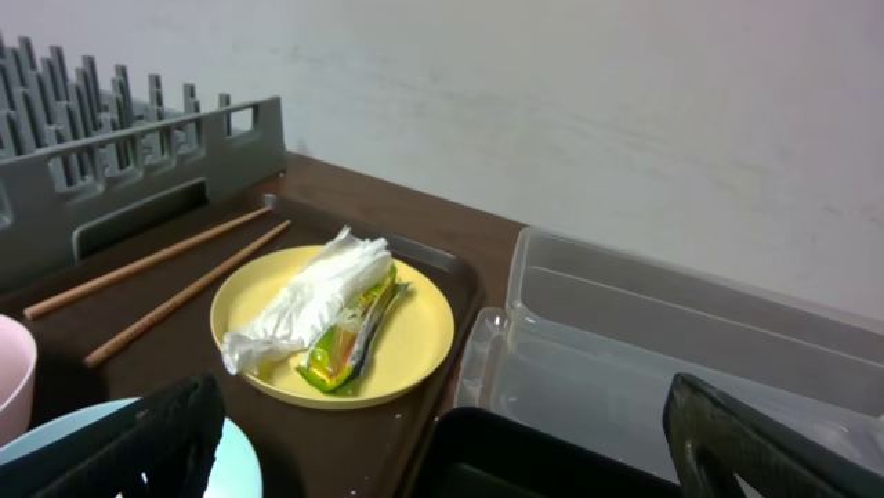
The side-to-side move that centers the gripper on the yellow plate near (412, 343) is two centimetres to the left.
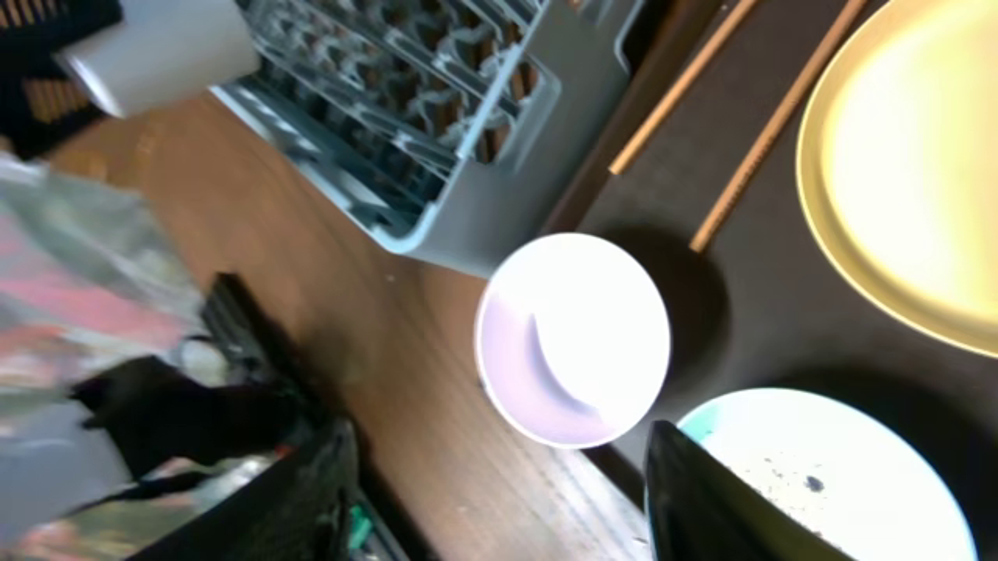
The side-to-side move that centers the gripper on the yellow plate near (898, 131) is nineteen centimetres to the right.
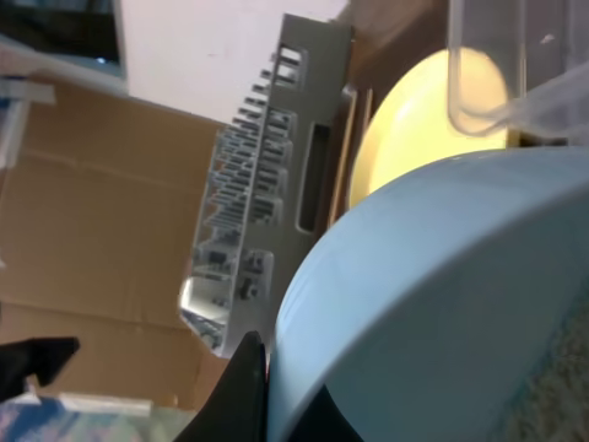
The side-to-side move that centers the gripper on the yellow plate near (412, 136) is thirteen centimetres to the right.
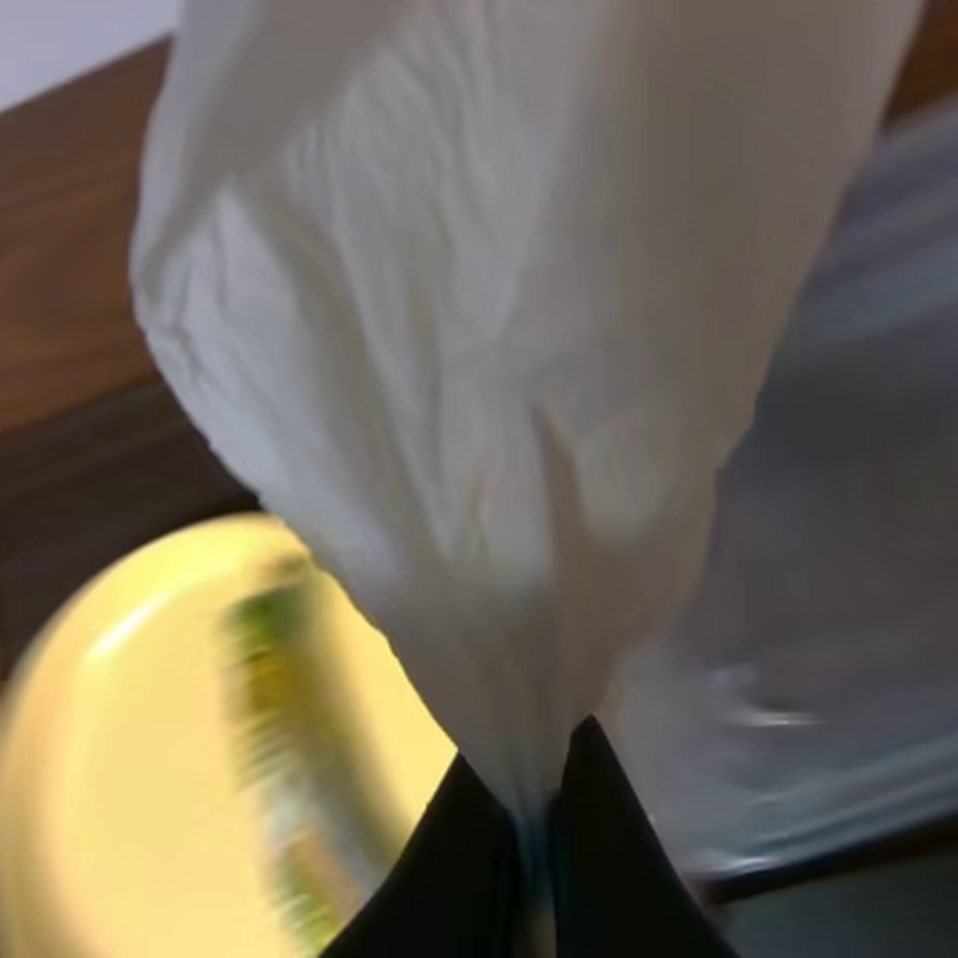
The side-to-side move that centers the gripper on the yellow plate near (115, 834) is fifteen centimetres to the left.
